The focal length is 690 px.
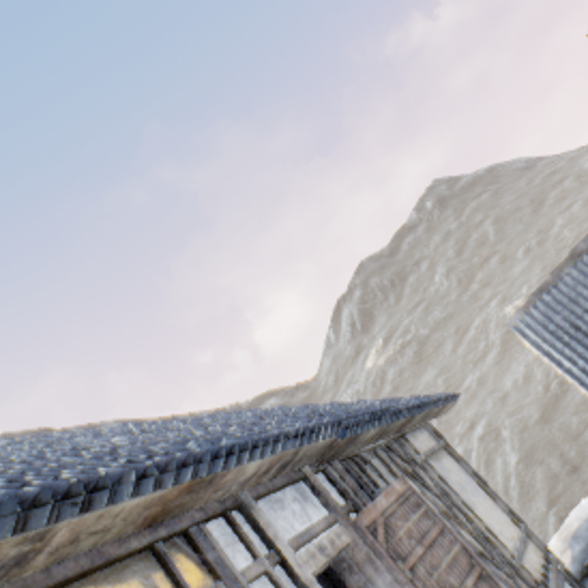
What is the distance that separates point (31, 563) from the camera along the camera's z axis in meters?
3.21

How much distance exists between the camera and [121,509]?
140 inches

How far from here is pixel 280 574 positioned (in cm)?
521

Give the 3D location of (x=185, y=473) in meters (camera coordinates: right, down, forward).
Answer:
(-0.55, 0.89, 3.95)

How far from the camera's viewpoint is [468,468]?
12.4 meters

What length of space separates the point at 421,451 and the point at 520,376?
169ft

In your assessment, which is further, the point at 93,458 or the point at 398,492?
the point at 398,492

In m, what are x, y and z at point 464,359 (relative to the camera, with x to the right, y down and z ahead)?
(18.58, 6.31, 75.44)

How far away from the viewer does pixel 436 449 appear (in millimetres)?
11563

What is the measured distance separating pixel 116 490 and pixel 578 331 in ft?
36.7

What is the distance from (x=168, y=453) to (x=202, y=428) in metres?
3.08

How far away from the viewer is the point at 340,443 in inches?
263

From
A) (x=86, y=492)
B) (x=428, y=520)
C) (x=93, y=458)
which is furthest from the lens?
(x=428, y=520)

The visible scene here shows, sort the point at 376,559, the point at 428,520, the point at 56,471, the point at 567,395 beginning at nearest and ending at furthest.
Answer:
the point at 56,471, the point at 376,559, the point at 428,520, the point at 567,395

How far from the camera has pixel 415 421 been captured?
10482mm

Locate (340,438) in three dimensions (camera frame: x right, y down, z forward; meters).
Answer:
(0.45, 1.23, 6.61)

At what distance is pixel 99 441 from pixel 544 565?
7467 millimetres

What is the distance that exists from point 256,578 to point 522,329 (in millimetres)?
10190

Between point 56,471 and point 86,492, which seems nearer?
point 86,492

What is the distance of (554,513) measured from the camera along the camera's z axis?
40729 mm

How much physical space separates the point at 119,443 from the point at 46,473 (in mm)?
2061

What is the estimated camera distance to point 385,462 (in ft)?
29.3
